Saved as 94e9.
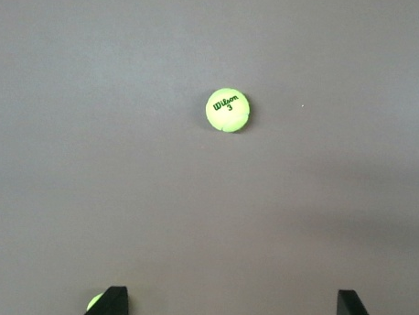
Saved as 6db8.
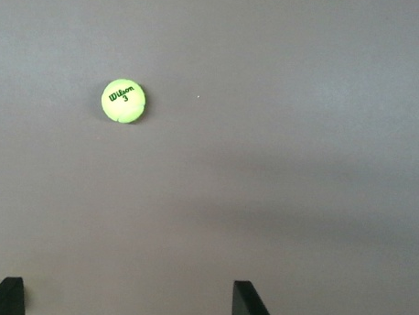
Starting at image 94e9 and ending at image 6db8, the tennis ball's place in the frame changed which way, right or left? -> left
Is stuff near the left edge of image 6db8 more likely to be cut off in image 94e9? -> no
